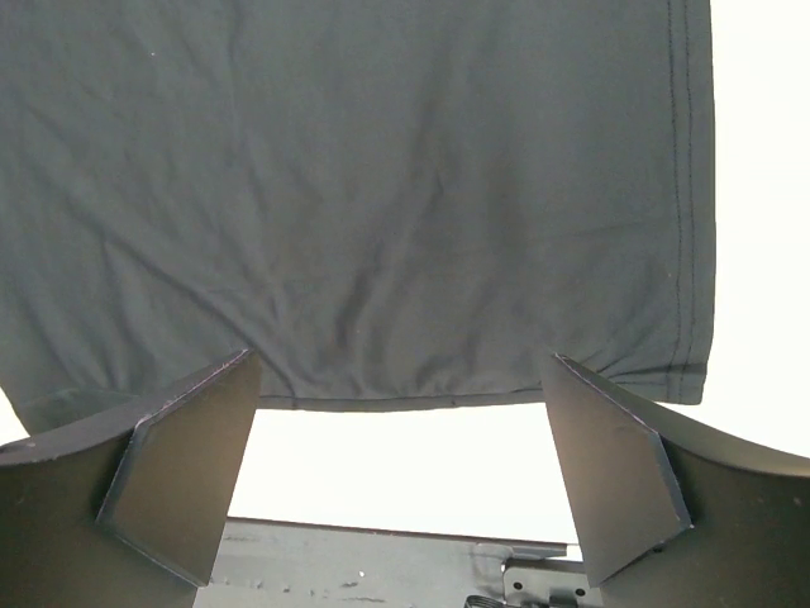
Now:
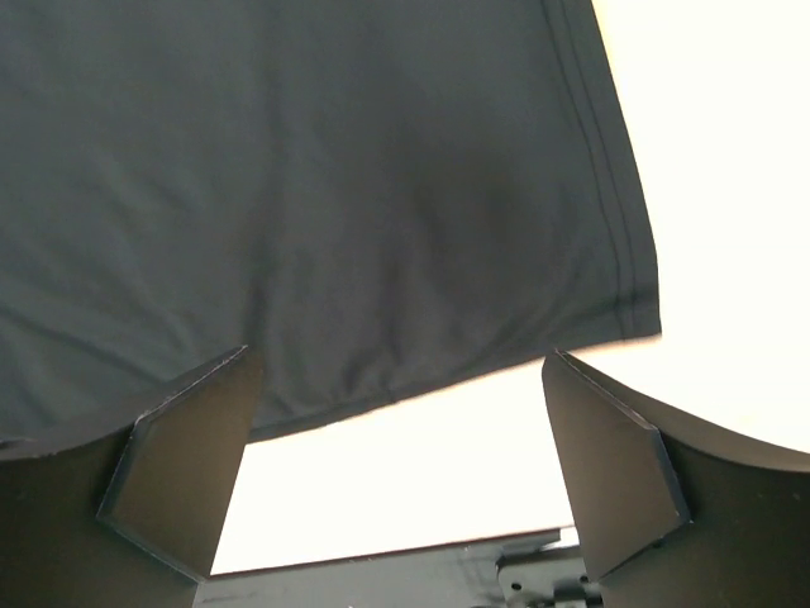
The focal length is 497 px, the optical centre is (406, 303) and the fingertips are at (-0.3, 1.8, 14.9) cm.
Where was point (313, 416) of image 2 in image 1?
[379, 401]
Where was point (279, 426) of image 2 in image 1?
[348, 403]
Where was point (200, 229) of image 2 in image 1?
[324, 220]
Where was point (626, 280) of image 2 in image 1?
[682, 352]
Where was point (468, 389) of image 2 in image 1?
[523, 410]
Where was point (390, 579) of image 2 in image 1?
[405, 556]
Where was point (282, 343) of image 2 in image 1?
[370, 334]
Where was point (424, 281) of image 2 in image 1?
[510, 311]
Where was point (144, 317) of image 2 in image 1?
[251, 281]
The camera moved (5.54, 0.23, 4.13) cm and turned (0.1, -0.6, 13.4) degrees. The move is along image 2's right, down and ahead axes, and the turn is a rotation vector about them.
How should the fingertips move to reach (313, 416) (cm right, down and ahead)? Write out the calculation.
In image 1: (379, 401)
Lens distortion: small
With the camera's turn undone = (379, 401) rotated by (-0.1, 0.6, -13.4) degrees = (408, 405)
Parallax in x = 408 - 313 = 95 px
Pixels from centre = 408 - 406 = 2 px
Depth = (focal length * move right - pixels from centre * move ahead) / parallax = (497 * 5.54 - 2 * 4.13) / 95 = (2753.38 - 8.26) / 95 = 2745.12 / 95 = 28.9 cm
Right of the camera = (x - centre x) * depth / focal length = (313 - 406) * 28.9 / 497 = -5.4 cm
Down from the camera = (y - centre y) * depth / focal length = (416 - 303) * 28.9 / 497 = 6.6 cm
From the fingertips = (right, down, depth) - fingertips = (-5.4, 6.6, 28.9) - (-0.3, 1.8, 14.9) = (-5.1, 4.8, 14.0) cm
Would closing now pinch that exact spot? no
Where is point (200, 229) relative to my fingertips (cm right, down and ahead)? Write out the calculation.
In image 1: (324, 220)
Lens distortion: small
With the camera's turn undone = (324, 220) rotated by (-0.1, 0.6, -13.4) degrees = (312, 242)
Parallax in x = 312 - 200 = 112 px
Pixels from centre = 312 - 406 = -94 px
Depth = (focal length * move right - pixels from centre * move ahead) / parallax = (497 * 5.54 - (-94) * 4.13) / 112 = (2753.38 - (-388.22)) / 112 = 3141.6 / 112 = 28.1 cm
Right of the camera = (x - centre x) * depth / focal length = (200 - 406) * 28.1 / 497 = -11.6 cm
Down from the camera = (y - centre y) * depth / focal length = (229 - 303) * 28.1 / 497 = -4.2 cm
From the fingertips = (right, down, depth) - fingertips = (-11.6, -4.2, 28.1) - (-0.3, 1.8, 14.9) = (-11.3, -6.0, 13.2) cm
Would closing now pinch that exact spot? no
